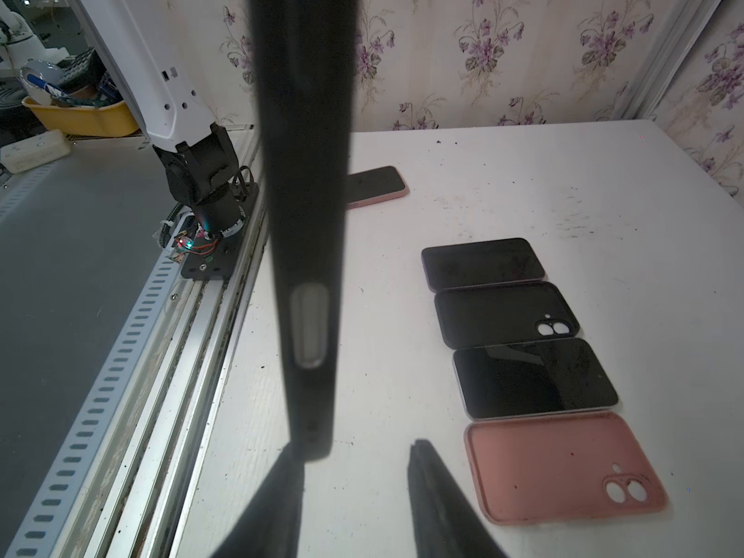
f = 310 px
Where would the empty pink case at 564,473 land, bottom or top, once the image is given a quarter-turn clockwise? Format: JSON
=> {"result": "bottom"}
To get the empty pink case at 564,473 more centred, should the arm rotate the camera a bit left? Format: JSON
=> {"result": "no"}
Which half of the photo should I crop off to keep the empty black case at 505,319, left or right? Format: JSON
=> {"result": "left"}
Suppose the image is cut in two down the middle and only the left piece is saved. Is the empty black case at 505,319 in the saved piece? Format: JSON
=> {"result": "no"}
